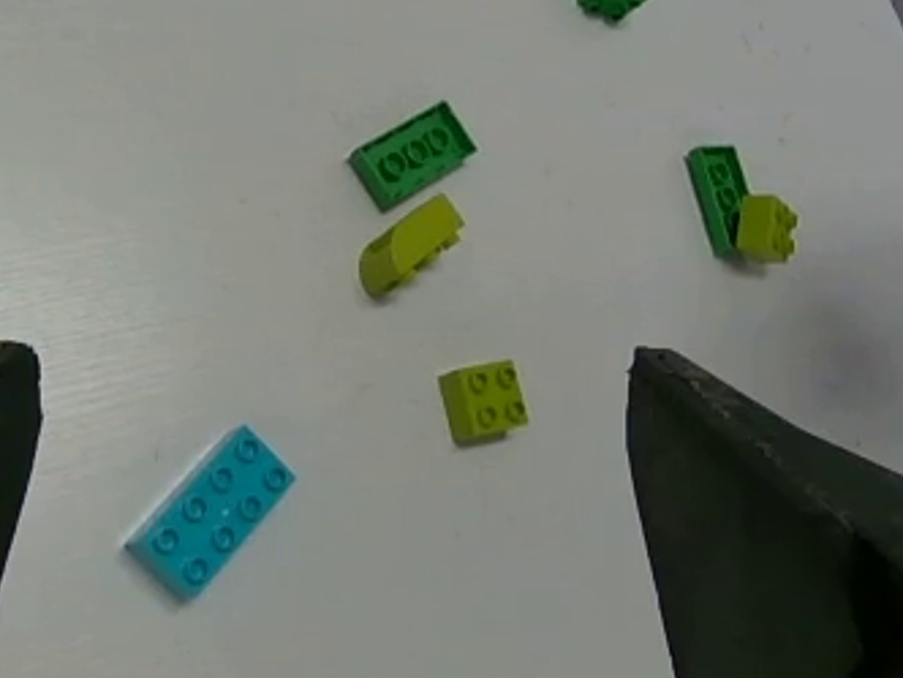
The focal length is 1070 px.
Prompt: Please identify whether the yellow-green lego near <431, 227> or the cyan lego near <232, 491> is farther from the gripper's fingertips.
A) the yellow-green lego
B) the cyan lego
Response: A

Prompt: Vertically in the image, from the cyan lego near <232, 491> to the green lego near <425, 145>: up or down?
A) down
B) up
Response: B

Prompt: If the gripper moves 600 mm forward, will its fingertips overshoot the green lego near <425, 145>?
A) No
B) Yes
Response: B

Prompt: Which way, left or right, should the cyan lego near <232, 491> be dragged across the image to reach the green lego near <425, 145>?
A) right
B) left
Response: A

